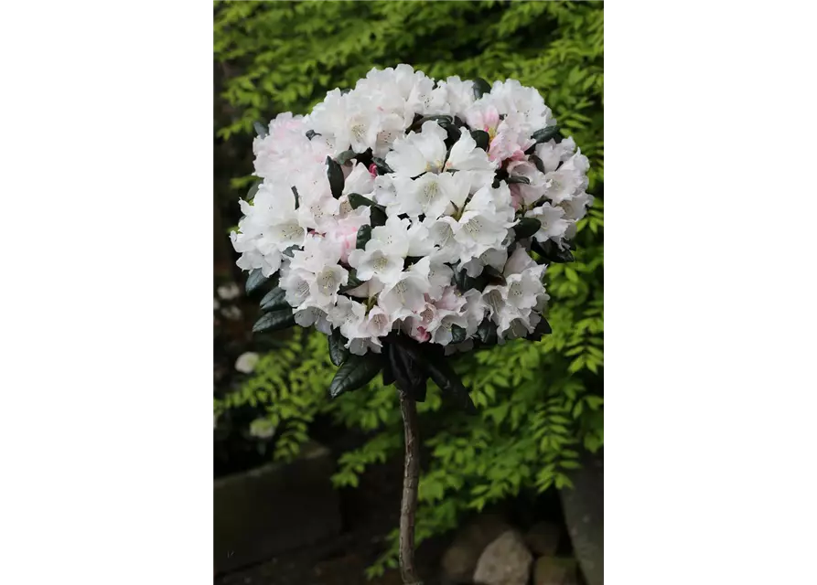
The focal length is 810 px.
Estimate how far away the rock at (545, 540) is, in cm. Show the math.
Endpoints: (524, 538), (561, 538)
True size ≈ 7.9 cm
Size in pixels = 561 - 524 = 37 px
Depth = focal length × true size / size in pixels = 810 × 7.9 / 37 = 172.9 cm
